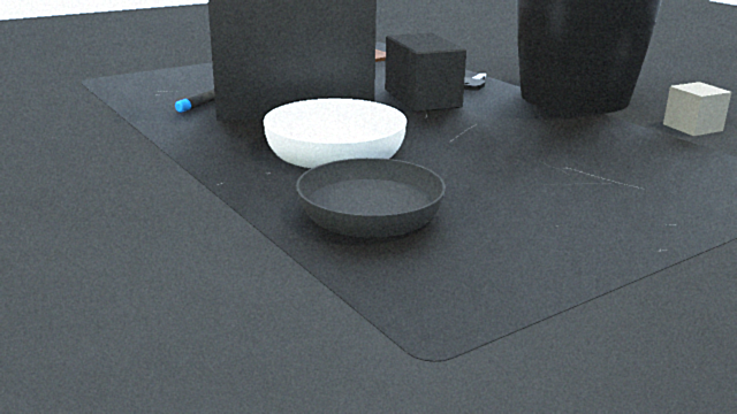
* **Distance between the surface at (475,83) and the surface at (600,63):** 0.103 m
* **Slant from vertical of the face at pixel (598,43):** 7 deg
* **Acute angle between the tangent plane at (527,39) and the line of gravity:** 8 deg
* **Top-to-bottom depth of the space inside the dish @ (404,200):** 0.010 m
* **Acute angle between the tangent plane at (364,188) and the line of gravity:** 90 deg
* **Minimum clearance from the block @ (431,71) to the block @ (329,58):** 0.022 m
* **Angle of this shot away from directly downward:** 66 deg
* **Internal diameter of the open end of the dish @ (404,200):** 0.069 m
